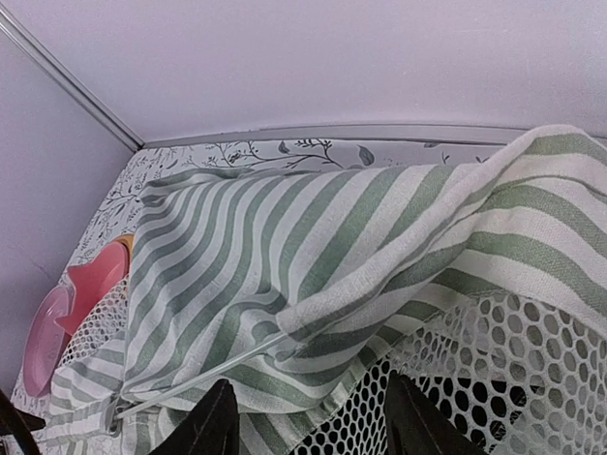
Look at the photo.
[INFO] the spot at pixel (114,92) z-depth: 0.523 m
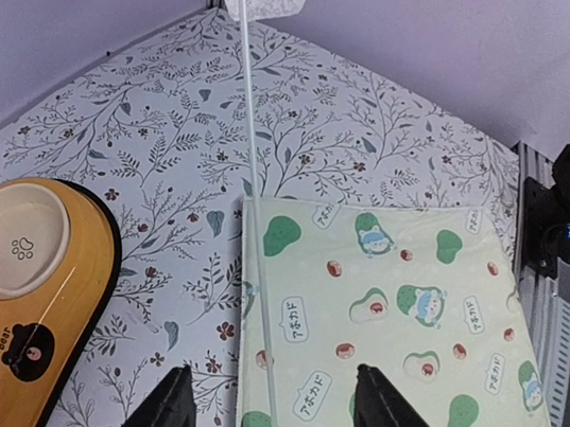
[INFO] the spot at pixel (75,3) z-depth: 0.431 m
